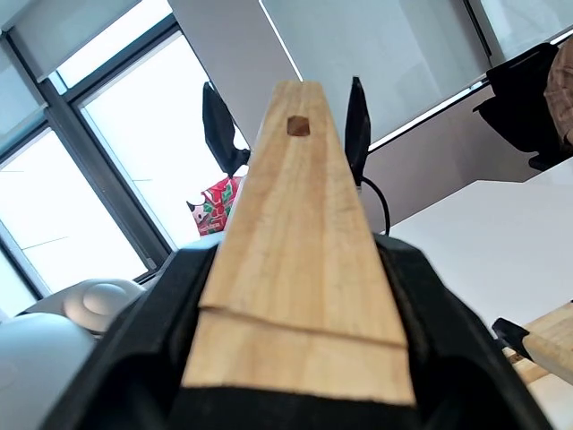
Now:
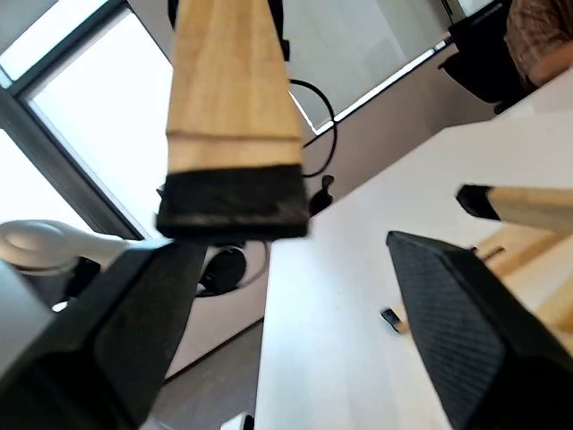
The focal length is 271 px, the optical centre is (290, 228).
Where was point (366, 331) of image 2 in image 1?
hidden
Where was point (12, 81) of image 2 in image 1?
[67, 89]
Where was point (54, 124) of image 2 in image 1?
[101, 131]
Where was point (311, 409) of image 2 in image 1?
out of view
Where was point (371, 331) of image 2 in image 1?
hidden
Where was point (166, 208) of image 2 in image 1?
moved
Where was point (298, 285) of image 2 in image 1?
hidden
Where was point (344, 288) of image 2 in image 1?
hidden
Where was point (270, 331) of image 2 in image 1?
hidden
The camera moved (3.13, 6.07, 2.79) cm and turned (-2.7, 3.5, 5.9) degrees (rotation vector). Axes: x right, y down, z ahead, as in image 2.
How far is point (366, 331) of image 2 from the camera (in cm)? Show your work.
Same point in image 1: hidden, so can't triangulate
Depth by eye ≈ 34.1 cm
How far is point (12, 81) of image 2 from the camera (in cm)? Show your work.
Same point in image 1: (67, 89)
Lens distortion: too large to triangulate
Depth by eye ≈ 171.2 cm
